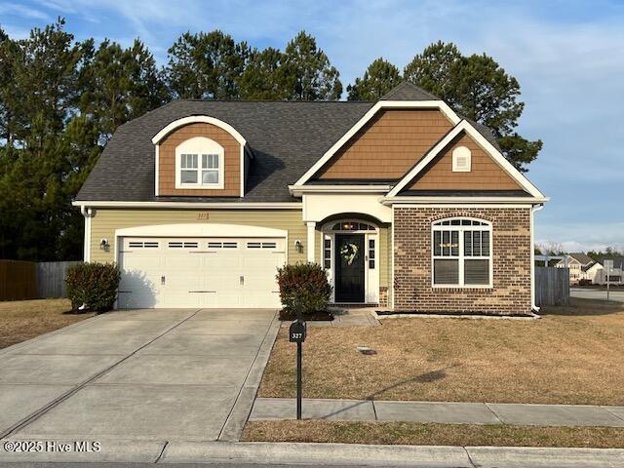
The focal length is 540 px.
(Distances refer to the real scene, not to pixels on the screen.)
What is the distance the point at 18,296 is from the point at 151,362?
1553cm

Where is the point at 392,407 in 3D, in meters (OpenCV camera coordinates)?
(1.04, 2.23, 6.94)

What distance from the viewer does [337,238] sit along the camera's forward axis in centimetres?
1695

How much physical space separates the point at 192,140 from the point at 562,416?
43.6 feet

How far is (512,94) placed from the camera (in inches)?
1426

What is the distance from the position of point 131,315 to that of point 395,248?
761 centimetres

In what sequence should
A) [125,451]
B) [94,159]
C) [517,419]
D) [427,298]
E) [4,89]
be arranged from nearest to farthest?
[125,451], [517,419], [427,298], [94,159], [4,89]

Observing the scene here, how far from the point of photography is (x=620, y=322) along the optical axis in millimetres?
15289

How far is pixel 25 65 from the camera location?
117 ft

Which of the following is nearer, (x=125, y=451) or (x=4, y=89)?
(x=125, y=451)

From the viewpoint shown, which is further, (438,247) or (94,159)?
(94,159)

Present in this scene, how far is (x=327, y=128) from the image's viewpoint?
66.4 feet

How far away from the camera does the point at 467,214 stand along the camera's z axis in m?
14.8

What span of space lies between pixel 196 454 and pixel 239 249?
11.5 meters

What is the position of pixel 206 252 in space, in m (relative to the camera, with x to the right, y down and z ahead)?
(-3.31, 0.56, 16.81)

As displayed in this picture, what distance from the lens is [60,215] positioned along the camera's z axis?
83.7 feet

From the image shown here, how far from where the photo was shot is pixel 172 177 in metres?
17.0

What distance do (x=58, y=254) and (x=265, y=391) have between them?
20.8 meters

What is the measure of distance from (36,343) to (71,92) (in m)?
30.3

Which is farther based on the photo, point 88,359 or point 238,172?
point 238,172

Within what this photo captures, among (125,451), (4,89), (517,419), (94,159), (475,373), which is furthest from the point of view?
(4,89)

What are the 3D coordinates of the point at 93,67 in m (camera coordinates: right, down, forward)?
(-14.88, -11.30, 36.56)

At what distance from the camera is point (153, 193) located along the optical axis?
56.2ft
